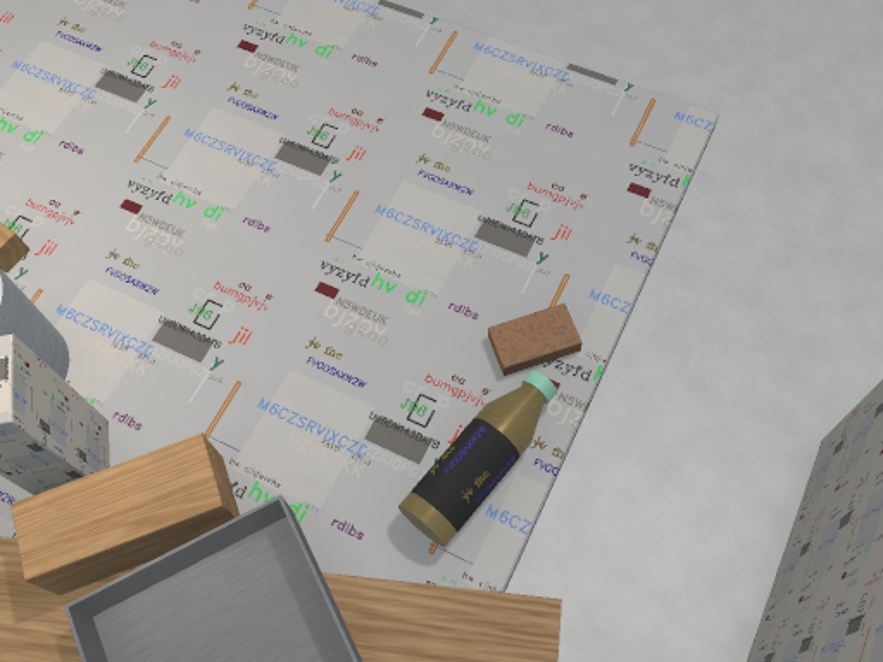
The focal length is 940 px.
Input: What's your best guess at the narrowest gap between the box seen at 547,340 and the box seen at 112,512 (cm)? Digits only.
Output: 26.5
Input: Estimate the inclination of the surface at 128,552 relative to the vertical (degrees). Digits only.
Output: 0
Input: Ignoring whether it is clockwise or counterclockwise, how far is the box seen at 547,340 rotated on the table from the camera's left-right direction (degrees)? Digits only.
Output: 19
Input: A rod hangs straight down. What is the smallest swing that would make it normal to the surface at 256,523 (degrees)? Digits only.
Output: 88
